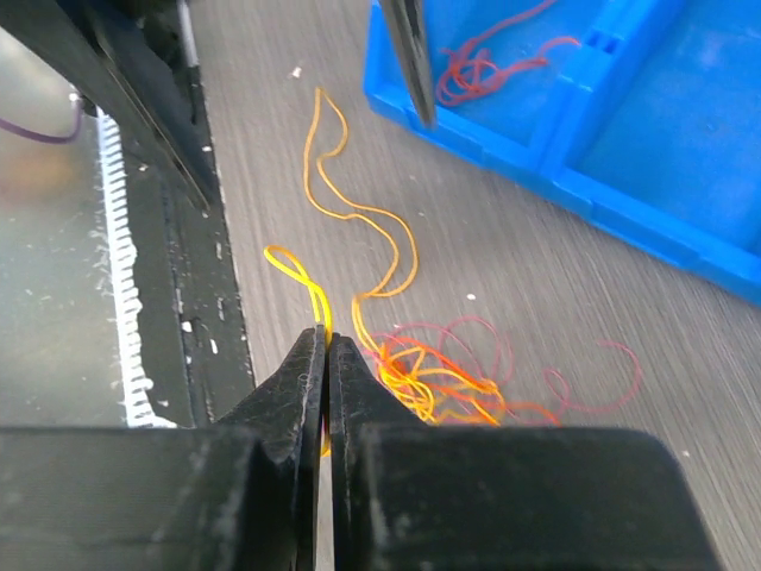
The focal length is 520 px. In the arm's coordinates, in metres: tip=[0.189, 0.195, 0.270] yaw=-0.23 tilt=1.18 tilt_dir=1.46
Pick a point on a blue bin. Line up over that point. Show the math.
Blue bin: pixel (591, 201)
Going straight down, the gripper lands at: (427, 400)
Offset right in the image: about 0.120 m
Offset up in the image: about 0.123 m
Image right, in the arm's axes = (cos(yaw), sin(yaw)) = (cos(-0.23), sin(-0.23)) = (0.974, -0.228)
Image up, in the arm's axes = (-sin(yaw), cos(yaw)) = (0.228, 0.974)
Move = offset right * image right + offset up * image up = 0.120 * (0.974, -0.228) + 0.123 * (0.228, 0.974) = (0.145, 0.092) m
New position = tip + move = (0.189, 0.195) + (0.145, 0.092) = (0.334, 0.287) m
Distance to move = sqrt(0.145^2 + 0.092^2) = 0.172 m
Already lined up (within 0.02 m)? 0.172 >= 0.02, so no
